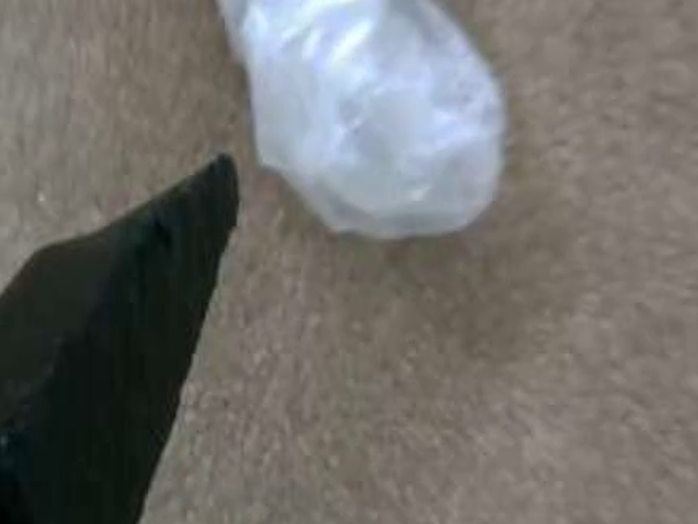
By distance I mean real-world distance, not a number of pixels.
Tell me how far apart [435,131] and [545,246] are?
57mm

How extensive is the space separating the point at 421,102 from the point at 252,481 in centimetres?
9.1

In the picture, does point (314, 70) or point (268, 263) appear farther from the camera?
point (268, 263)

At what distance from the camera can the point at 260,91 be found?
0.188 m

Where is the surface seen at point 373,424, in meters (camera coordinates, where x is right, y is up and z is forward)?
(0.008, -0.033, 0.217)

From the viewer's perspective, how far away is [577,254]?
21.7cm

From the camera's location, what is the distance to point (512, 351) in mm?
216

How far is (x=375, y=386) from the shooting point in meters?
0.217

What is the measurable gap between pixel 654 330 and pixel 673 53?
6.3 centimetres

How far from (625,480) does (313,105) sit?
119 mm

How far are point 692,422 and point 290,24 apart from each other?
140 millimetres

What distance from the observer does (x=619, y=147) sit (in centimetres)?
21.8

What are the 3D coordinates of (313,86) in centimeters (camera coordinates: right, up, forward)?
(-0.7, 3.0, 17.8)

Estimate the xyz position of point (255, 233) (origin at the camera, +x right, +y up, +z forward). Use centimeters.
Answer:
(-2.4, 0.6, 22.0)

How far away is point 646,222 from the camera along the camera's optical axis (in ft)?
0.712

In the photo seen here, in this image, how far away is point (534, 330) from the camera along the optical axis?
0.710 ft

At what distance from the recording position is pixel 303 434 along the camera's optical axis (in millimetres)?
217

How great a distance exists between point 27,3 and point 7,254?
50 mm

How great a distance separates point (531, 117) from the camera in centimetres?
21.9

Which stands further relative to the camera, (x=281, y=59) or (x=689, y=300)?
(x=689, y=300)

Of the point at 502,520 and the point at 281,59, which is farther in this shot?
the point at 502,520
